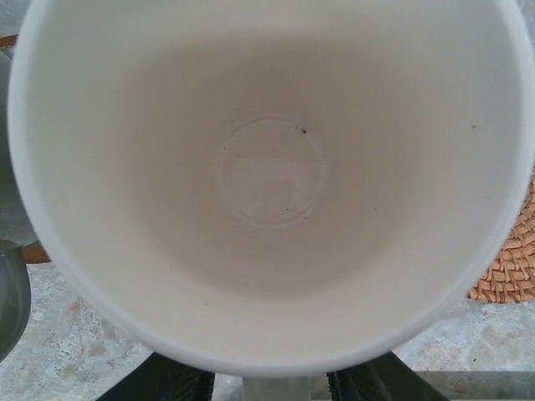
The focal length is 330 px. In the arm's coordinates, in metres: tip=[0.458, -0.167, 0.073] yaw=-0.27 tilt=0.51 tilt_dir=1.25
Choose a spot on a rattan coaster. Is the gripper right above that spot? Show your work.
Rattan coaster: pixel (507, 281)
Going straight down, the gripper lands at: (271, 314)
Offset right in the image ~ 0.116 m
Offset up in the image ~ -0.005 m (measured parallel to the ground, though from here the point appears above the landing spot)
Image right, in the arm's axes = (cos(yaw), sin(yaw)) = (cos(-0.27), sin(-0.27)) = (0.964, -0.267)
Image up, in the arm's axes = (-sin(yaw), cos(yaw)) = (0.267, 0.964)
Move = offset right * image right + offset up * image up = 0.116 * (0.964, -0.267) + (-0.005) * (0.267, 0.964) = (0.110, -0.036) m
New position = tip + move = (0.458, -0.167) + (0.110, -0.036) = (0.568, -0.203) m
Distance to move = sqrt(0.110**2 + (-0.036)**2) = 0.116 m
Lined up (within 0.02 m)? 0.116 >= 0.02, so no
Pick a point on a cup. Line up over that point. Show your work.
Cup: pixel (270, 184)
Going straight down, the gripper lands at: (271, 314)
Offset right in the image ~ 0.002 m
Offset up in the image ~ 0.042 m
Image right, in the arm's axes = (cos(yaw), sin(yaw)) = (cos(-0.27), sin(-0.27)) = (0.964, -0.267)
Image up, in the arm's axes = (-sin(yaw), cos(yaw)) = (0.267, 0.964)
Move = offset right * image right + offset up * image up = 0.002 * (0.964, -0.267) + 0.042 * (0.267, 0.964) = (0.013, 0.040) m
New position = tip + move = (0.458, -0.167) + (0.013, 0.040) = (0.471, -0.127) m
Distance to move = sqrt(0.013**2 + 0.040**2) = 0.042 m
Lined up to begin with (within 0.02 m)? 0.042 >= 0.02, so no
